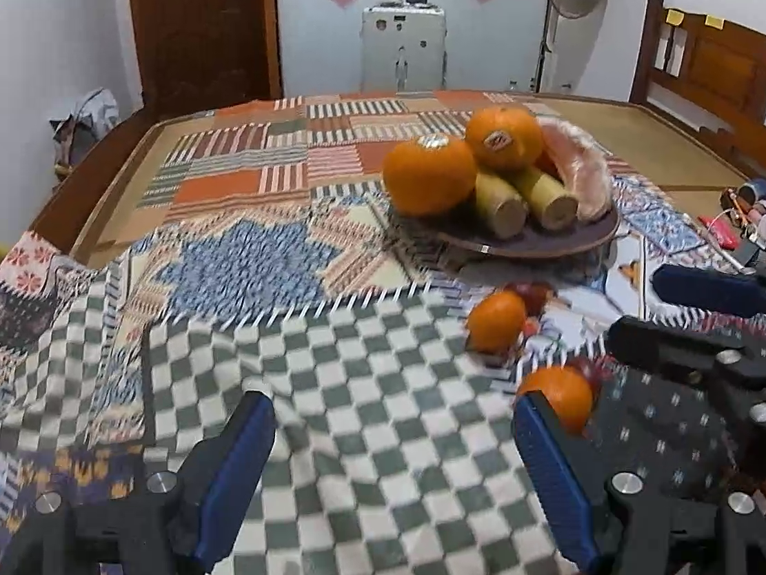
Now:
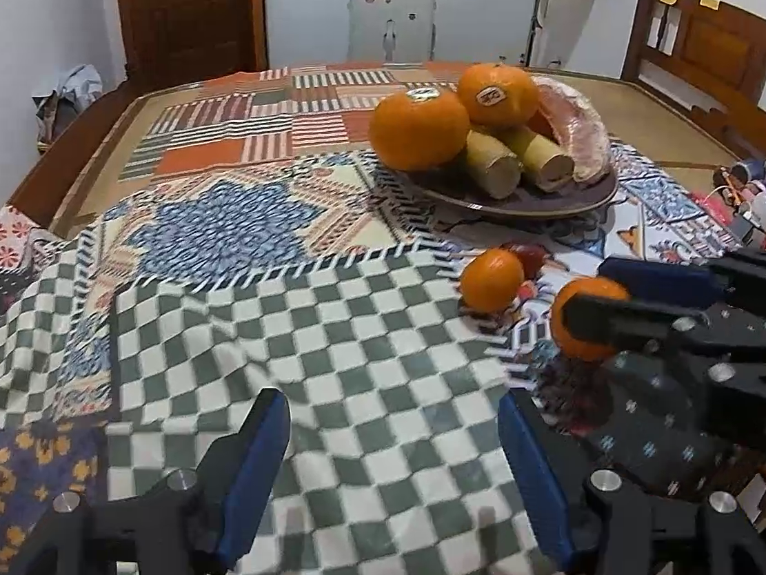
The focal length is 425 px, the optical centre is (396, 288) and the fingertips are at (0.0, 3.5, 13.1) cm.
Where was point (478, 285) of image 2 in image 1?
[484, 325]
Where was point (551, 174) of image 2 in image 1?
[555, 213]
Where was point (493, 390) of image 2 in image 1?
[496, 422]
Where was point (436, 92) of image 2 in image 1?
[445, 139]
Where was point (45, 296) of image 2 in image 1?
[76, 327]
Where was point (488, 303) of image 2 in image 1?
[493, 341]
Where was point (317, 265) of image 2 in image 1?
[336, 305]
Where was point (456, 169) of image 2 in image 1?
[465, 210]
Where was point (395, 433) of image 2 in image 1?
[408, 460]
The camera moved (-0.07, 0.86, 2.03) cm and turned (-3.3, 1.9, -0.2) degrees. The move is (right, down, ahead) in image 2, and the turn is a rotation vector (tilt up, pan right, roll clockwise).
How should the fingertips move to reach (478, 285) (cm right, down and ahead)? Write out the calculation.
In image 1: (484, 325)
Lens distortion: small
With the camera's turn undone = (484, 325) rotated by (3.3, -1.9, 0.2) degrees = (469, 301)
Parallax in y = 301 − 285 = 16 px
Pixels from centre = 301 − 288 = 13 px
Depth = (focal length × move down − pixels from centre × move ahead) / parallax = (425 × 0.86 − 13 × 2.03) / 16 = (365.5 − 26.39) / 16 = 339.11 / 16 = 21.2 cm
Right of the camera = (x − centre x) × depth / focal length = (478 − 396) × 21.2 / 425 = 4.1 cm
Down from the camera = (y − centre y) × depth / focal length = (285 − 288) × 21.2 / 425 = -0.1 cm
Offset = (right, down, depth) − fingertips = (4.1, -0.1, 21.2) − (0.0, 3.5, 13.1) = (4.1, -3.6, 8.1) cm
If I closed now, would that point be between the fingertips? no
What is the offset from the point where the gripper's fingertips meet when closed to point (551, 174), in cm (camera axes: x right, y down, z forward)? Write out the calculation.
In image 1: (555, 213)
Lens distortion: too large to triangulate
Estimated depth ≈ 29.0 cm
Right of the camera ≈ 11.4 cm
Down from the camera ≈ -8.4 cm
Offset = (right, down, depth) − fingertips = (11.4, -8.4, 29.0) − (0.0, 3.5, 13.1) = (11.4, -11.9, 15.9) cm
If I closed now, would that point be between the fingertips? no
